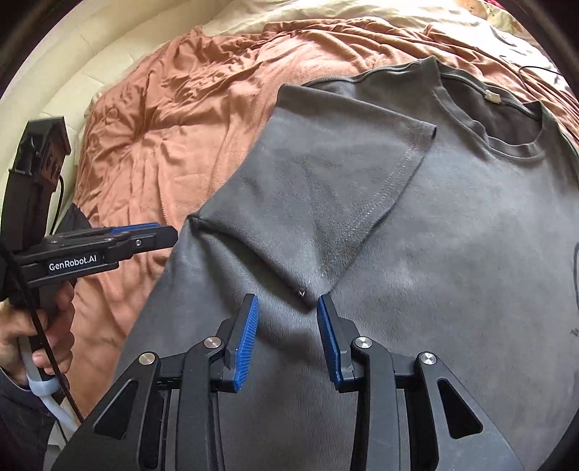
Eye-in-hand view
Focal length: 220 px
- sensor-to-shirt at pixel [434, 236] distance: 0.130 metres
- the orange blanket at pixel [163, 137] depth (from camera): 0.350 metres
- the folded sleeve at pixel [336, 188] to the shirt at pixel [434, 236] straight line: 0.081 metres
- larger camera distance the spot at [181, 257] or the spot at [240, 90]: the spot at [240, 90]
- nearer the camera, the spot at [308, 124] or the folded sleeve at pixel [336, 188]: the folded sleeve at pixel [336, 188]
